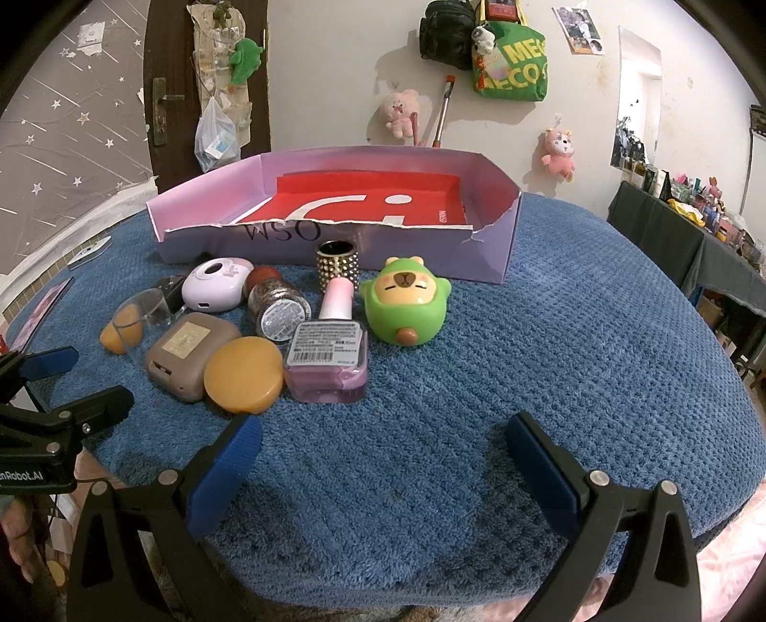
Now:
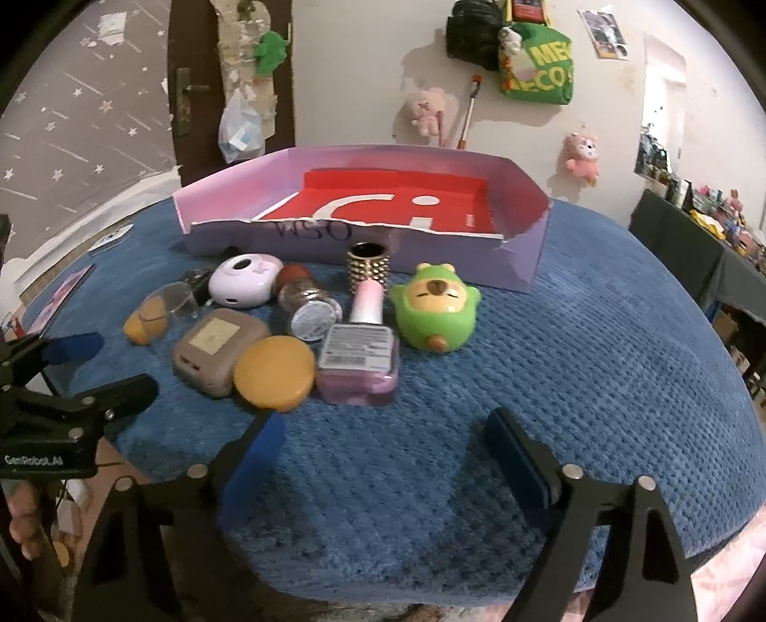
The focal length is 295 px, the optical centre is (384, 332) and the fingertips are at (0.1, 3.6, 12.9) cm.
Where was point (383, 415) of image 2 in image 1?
[354, 411]
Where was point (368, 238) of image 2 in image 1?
[337, 236]
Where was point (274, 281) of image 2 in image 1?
[244, 283]
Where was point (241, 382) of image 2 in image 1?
[211, 385]
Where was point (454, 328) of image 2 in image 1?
[423, 320]
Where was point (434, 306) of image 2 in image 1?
[403, 299]
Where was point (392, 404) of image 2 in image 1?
[363, 399]
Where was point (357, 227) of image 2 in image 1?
[326, 226]
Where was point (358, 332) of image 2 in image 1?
[326, 328]
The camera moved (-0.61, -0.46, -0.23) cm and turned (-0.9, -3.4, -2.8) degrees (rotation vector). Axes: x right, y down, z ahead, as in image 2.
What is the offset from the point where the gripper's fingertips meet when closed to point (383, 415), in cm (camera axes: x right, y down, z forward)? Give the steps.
Match in image 1: (354, 411)
Lens distortion: small
Corrected for the turn = (354, 411) rotated by (0.9, 3.4, 2.8) degrees = (368, 405)
Shift in x = 368 - 383 = -15 px
Pixels from centre = 368 - 384 = -16 px
Depth = (focal length * move right - pixels from centre * move ahead) / shift = (295 * (-0.61) - (-16) * (-0.23)) / (-15) = (-179.95 - 3.68) / (-15) = -183.63 / (-15) = 12.2 cm
Right of the camera = (x - centre x) * depth / focal length = (383 - 384) * 12.2 / 295 = 0.0 cm
Down from the camera = (y - centre y) * depth / focal length = (415 - 332) * 12.2 / 295 = 3.4 cm
From the fingertips = (right, down, depth) - fingertips = (0.0, 3.4, 12.2) - (0.1, 3.6, 12.9) = (-0.1, -0.2, -0.7) cm
Between the fingers? yes
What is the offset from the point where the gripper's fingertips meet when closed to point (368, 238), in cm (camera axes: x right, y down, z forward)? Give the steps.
Match in image 1: (337, 236)
Lens distortion: small
Corrected for the turn = (337, 236) rotated by (0.9, 3.4, 2.8) degrees = (359, 230)
Shift in x = 359 - 368 = -9 px, too small to triangulate
Depth by eye ≈ 18.5 cm
Right of the camera ≈ -1.0 cm
Down from the camera ≈ -6.2 cm
From the fingertips = (right, down, depth) - fingertips = (-1.0, -6.2, 18.5) - (0.1, 3.6, 12.9) = (-1.1, -9.8, 5.6) cm
Between the fingers? no
